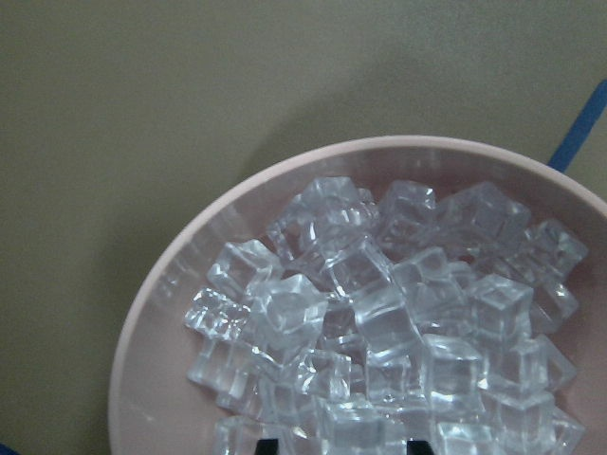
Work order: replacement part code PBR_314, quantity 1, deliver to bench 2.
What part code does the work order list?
PBR_314

Along the viewing direction, how far away is pixel (213, 288)?
7.4 in.

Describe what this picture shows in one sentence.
A pale round bowl full of clear, ice-like cubes sits on a plain grey-brown surface, seen from above.

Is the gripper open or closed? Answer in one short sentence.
The gripper looks open, with a gap between the two dark tips at the bottom edge.

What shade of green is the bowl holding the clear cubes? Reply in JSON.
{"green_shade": null, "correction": "The bowl is not green; it is pale pink."}

